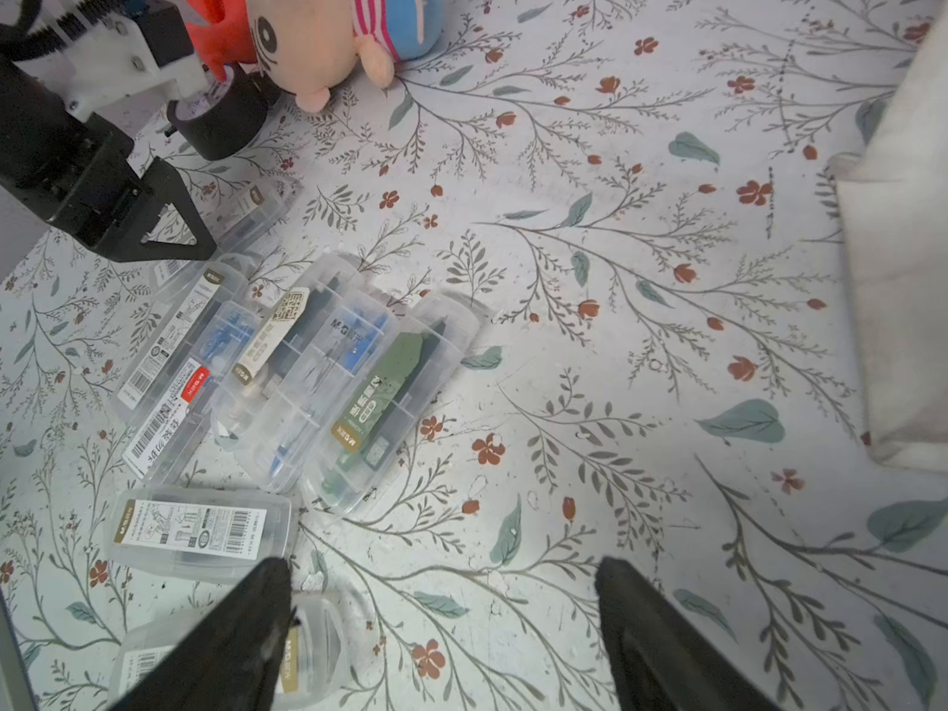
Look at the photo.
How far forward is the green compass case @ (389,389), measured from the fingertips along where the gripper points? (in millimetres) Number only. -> 139
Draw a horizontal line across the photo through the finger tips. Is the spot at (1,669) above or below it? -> below
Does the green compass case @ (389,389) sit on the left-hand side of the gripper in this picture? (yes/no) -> yes
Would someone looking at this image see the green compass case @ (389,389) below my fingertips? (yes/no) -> no
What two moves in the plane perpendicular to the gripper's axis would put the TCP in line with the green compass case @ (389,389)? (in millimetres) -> 33 left and 34 down
